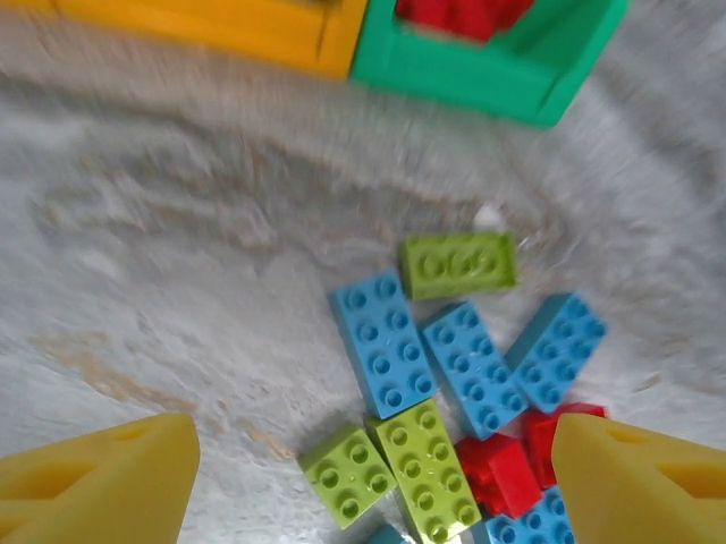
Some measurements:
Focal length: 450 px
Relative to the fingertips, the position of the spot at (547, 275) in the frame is higher.
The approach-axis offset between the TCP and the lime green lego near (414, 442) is 3.3 in.
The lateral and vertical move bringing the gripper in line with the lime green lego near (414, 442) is 0.8 in right and 3.5 in down.
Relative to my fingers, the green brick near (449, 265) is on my right.
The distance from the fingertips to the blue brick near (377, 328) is 4.5 in.
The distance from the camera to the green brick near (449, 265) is 9.3 in.
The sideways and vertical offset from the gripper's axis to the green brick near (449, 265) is 1.6 in right and 1.1 in down.
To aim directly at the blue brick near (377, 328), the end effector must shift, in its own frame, down.
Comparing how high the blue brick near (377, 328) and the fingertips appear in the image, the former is higher.
